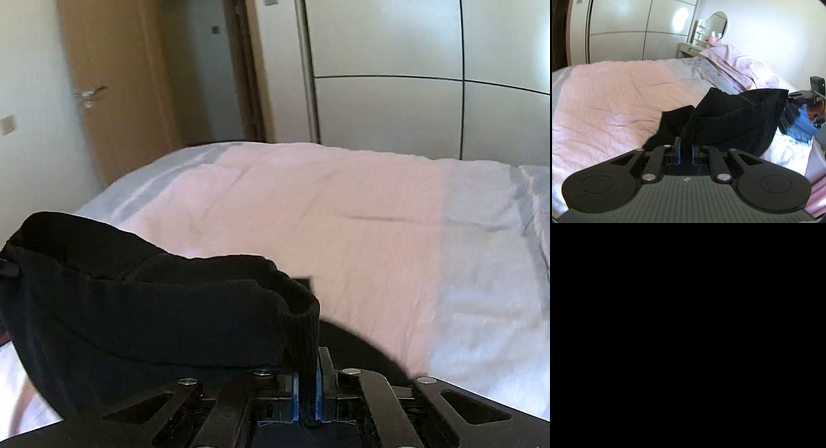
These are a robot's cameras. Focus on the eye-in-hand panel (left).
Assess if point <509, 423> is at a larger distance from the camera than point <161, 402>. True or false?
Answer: False.
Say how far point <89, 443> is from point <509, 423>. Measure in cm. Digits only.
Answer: 9.0
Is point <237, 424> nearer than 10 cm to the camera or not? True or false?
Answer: True.
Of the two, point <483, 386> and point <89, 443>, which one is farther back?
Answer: point <483, 386>
